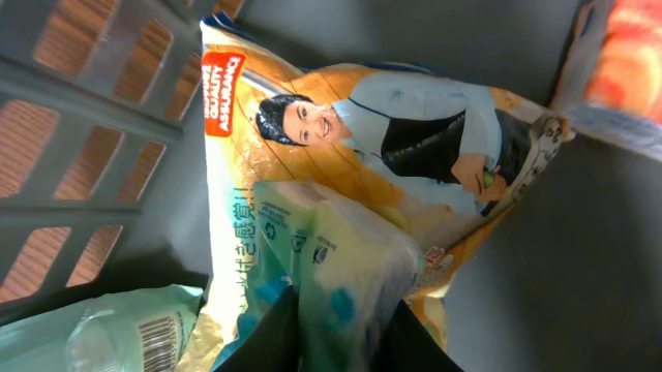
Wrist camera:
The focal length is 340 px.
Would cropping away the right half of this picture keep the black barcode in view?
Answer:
yes
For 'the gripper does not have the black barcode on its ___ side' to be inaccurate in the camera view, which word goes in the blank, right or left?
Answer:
left
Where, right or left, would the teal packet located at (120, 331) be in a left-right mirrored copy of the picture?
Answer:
right
